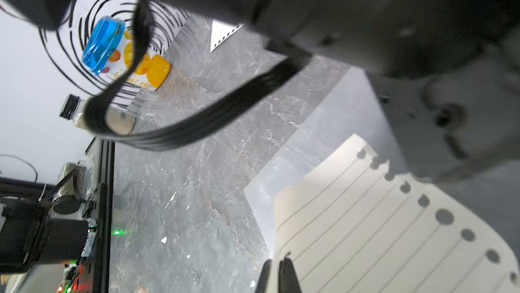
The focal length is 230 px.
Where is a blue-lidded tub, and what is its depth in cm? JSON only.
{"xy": [109, 27], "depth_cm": 35.5}
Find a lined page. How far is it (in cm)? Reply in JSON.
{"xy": [411, 239], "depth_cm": 12.8}
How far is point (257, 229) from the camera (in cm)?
19.6
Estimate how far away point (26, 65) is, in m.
0.46
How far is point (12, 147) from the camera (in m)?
0.54
